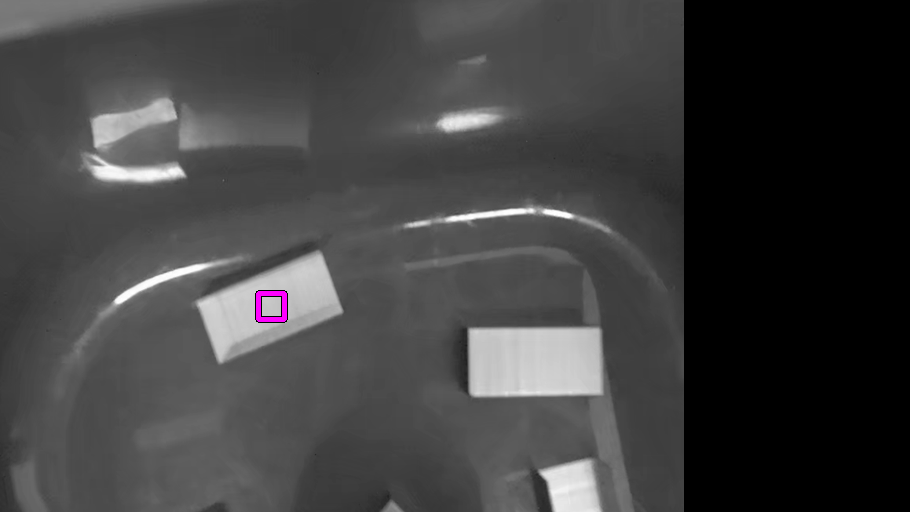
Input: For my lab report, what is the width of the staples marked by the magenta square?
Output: Roughly 0.5 in.
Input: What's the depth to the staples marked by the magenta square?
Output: Close to 4.1 in.
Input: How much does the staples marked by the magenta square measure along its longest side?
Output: It's 1.0 in long.
